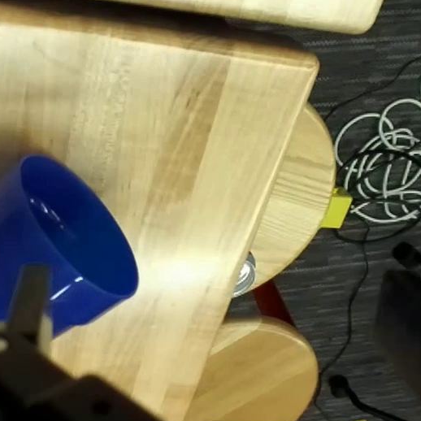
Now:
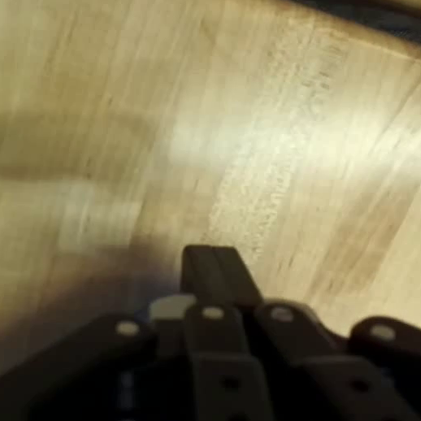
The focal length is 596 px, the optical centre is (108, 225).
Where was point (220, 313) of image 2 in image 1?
on the gripper
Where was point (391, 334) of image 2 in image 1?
on the gripper
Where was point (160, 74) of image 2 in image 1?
[12, 78]
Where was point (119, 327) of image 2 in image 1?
on the gripper
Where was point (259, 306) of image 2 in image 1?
on the gripper
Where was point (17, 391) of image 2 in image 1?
on the gripper
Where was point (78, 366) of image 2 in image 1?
on the gripper
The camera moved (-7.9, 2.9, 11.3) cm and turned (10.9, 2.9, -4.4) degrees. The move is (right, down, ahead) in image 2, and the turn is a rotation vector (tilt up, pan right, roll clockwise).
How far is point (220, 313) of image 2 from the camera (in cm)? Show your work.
Match in image 1: it moves with the camera, so can't triangulate
Depth by eye: about 12.6 cm
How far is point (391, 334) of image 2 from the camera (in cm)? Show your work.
Match in image 1: it moves with the camera, so can't triangulate
Depth by eye: about 11.7 cm
